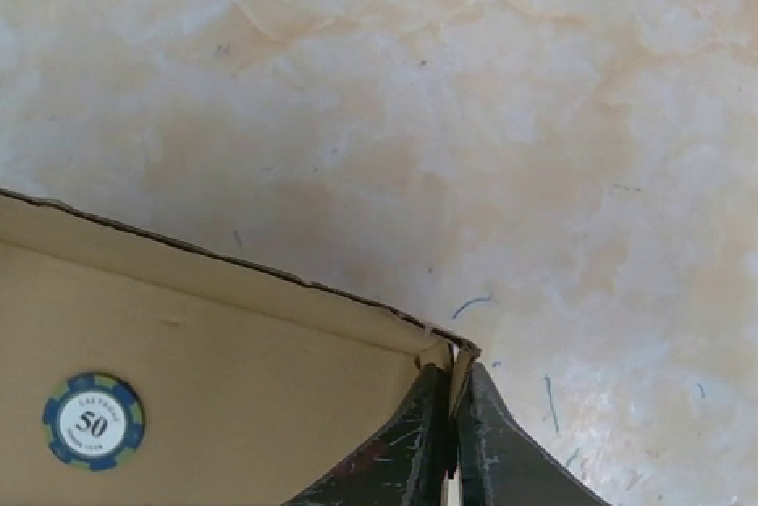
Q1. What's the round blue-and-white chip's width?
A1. 41 millimeters

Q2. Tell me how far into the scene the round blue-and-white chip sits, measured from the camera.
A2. 280 millimeters

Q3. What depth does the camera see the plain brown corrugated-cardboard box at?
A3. 281 millimeters

